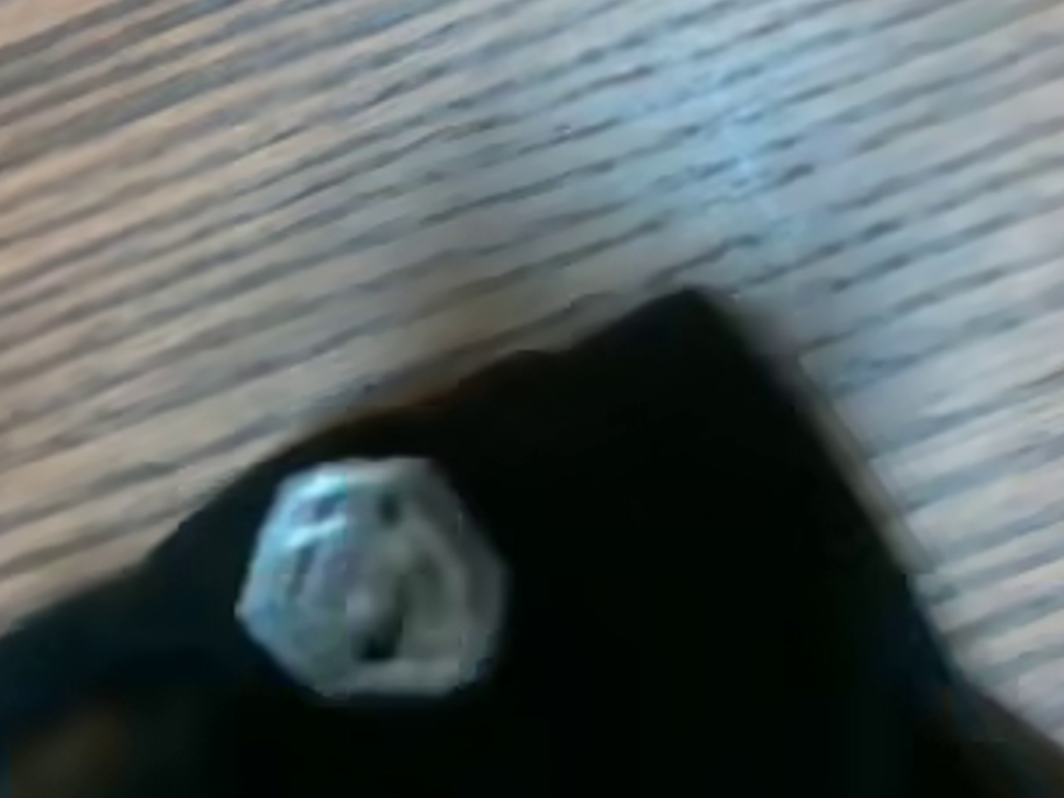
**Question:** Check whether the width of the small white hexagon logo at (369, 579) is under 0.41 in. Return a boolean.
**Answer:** False

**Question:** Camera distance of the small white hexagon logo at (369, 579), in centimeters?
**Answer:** 9.8 cm.

